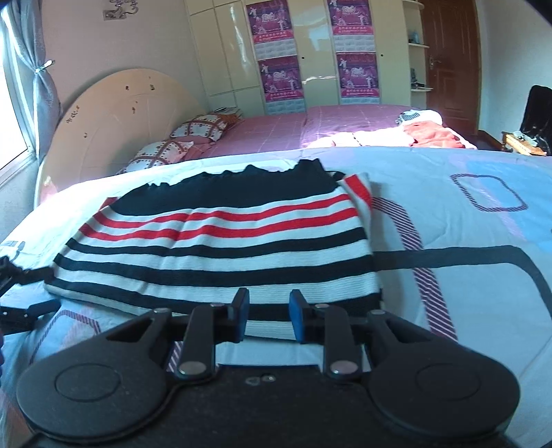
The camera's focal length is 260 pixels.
From the camera's viewpoint, the closer of the striped knit sweater @ [220, 247] and pixel [455, 117] is the striped knit sweater @ [220, 247].
The direct distance between the striped knit sweater @ [220, 247] and the blue bedspread @ [466, 241] works out to 27 cm.
The blue bedspread @ [466, 241] has a depth from the camera of 22 cm.
